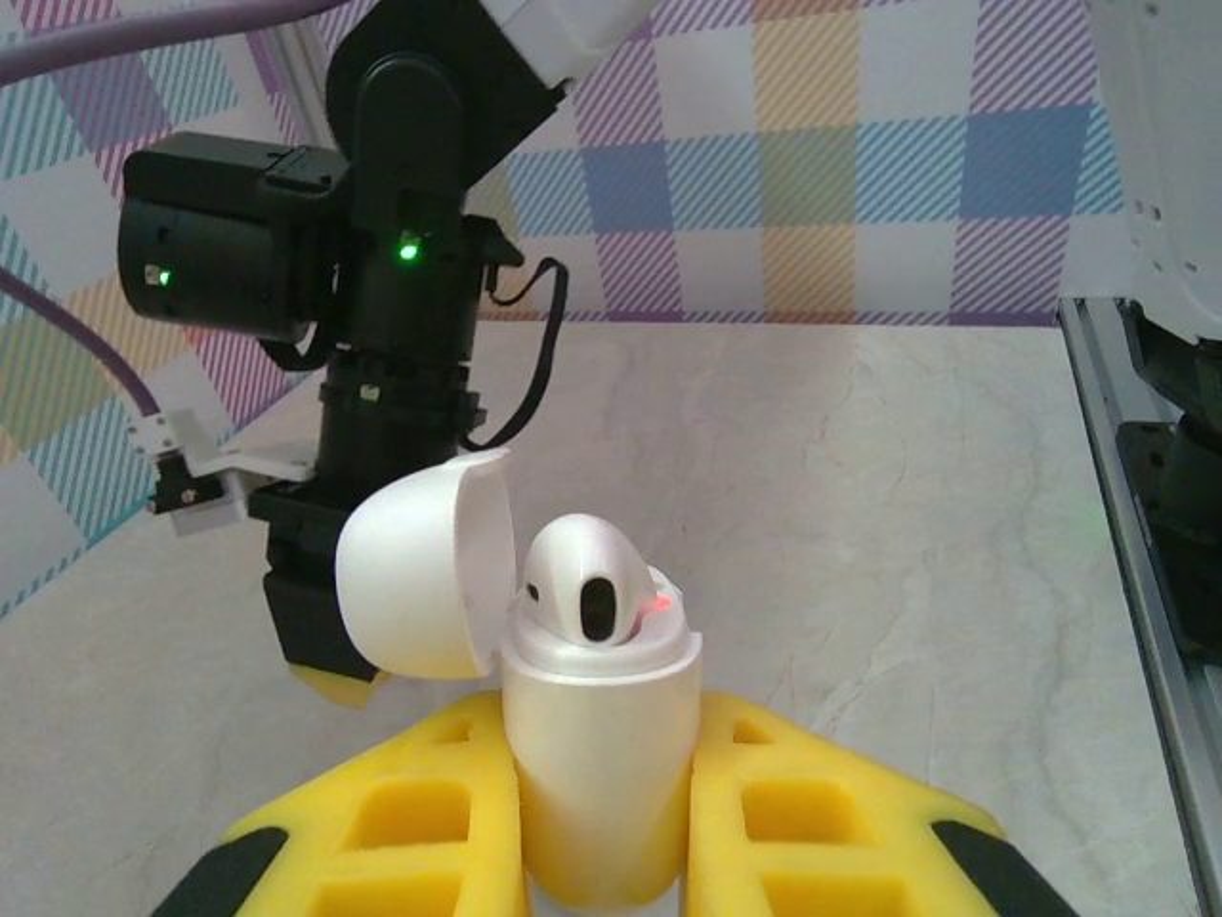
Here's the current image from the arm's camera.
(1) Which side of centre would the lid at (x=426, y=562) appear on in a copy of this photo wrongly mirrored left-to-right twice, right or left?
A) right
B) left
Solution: B
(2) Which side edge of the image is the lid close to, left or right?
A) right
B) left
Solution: B
